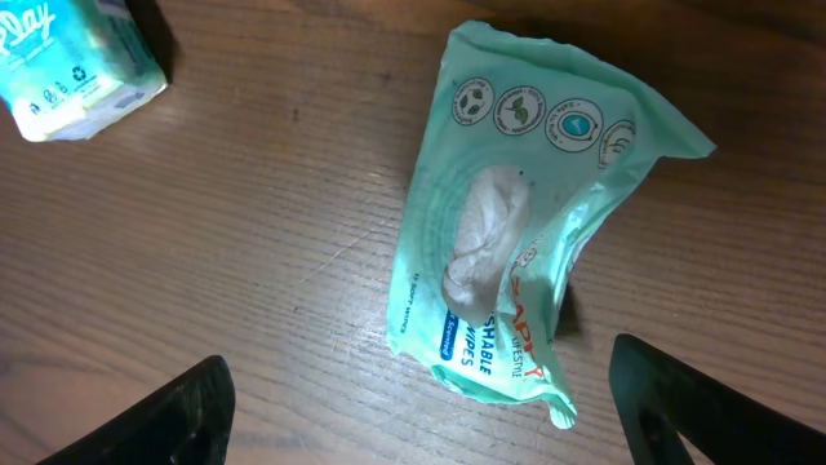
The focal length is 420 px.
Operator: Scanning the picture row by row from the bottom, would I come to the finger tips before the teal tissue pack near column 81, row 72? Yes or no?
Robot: yes
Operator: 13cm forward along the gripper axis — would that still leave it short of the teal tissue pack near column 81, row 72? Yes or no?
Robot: no
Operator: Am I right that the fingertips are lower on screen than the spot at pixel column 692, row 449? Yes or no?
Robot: no
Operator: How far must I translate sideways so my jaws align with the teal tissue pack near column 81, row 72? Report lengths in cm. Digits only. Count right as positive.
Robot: -11.5
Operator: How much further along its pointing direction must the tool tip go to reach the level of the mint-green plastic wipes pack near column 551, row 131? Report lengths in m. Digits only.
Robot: 0.038
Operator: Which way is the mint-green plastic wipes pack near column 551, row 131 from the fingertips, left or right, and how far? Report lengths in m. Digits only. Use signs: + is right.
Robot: 0.037
